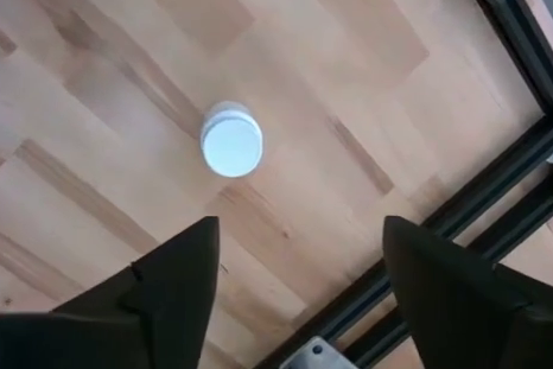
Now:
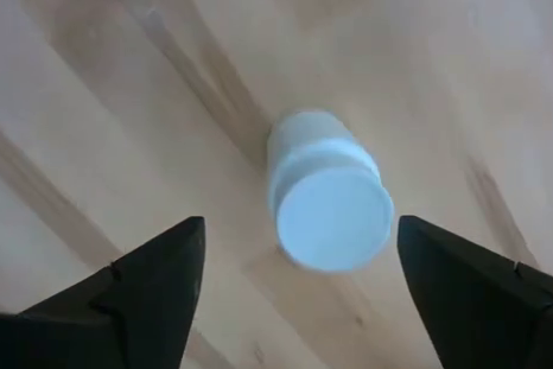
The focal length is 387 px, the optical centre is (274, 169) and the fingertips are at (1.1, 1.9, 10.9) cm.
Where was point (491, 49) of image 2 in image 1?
[322, 50]
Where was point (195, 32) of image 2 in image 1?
[148, 66]
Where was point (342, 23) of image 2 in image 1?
[233, 48]
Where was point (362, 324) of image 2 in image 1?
[288, 237]
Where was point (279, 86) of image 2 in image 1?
[203, 90]
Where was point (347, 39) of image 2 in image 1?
[238, 57]
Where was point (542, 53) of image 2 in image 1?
[352, 49]
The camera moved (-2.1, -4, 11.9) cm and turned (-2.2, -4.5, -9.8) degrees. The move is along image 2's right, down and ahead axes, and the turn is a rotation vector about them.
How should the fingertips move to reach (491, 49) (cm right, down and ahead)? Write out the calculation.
Match in image 1: (322, 50)
Lens distortion: small
With the camera's turn undone = (322, 50) rotated by (2.2, 4.5, 9.8) degrees = (375, 45)
Disparity in x = 375 - 491 = -116 px
Pixels from centre = 375 - 274 = 101 px
Depth = (focal length * move right - pixels from centre * move ahead) / disparity = (387 * (-2.1) - 101 * 11.9) / (-116) = (-812.7 - 1201.9) / (-116) = -2014.6 / (-116) = 17.4 cm
Right of the camera: about 10.0 cm
Down from the camera: about -5.5 cm
Offset = (right, down, depth) - fingertips = (10.0, -5.5, 17.4) - (1.1, 1.9, 10.9) = (8.9, -7.4, 6.5) cm
Is that point where the fingertips would close? no
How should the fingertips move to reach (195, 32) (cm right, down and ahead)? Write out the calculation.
Match in image 1: (148, 66)
Lens distortion: small
With the camera's turn undone = (148, 66) rotated by (2.2, 4.5, 9.8) degrees = (200, 35)
Disparity in x = 200 - 195 = 5 px, too small to triangulate
Estimated depth: about 16.1 cm
Right of the camera = (x - centre x) * depth / focal length = (195 - 274) * 16.1 / 387 = -3.3 cm
Down from the camera = (y - centre y) * depth / focal length = (32 - 169) * 16.1 / 387 = -5.7 cm
Offset = (right, down, depth) - fingertips = (-3.3, -5.7, 16.1) - (1.1, 1.9, 10.9) = (-4.4, -7.6, 5.2) cm
Is that point where the fingertips would close? no
